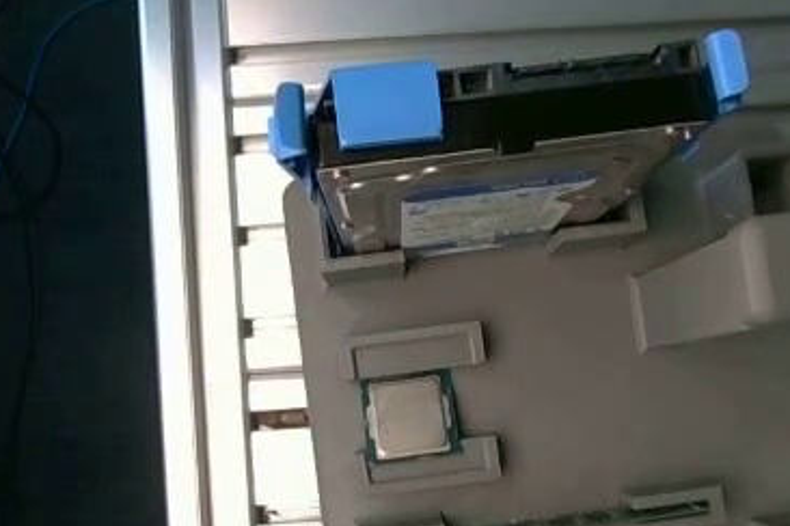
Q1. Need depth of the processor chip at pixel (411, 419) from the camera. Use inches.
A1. around 13.6 inches

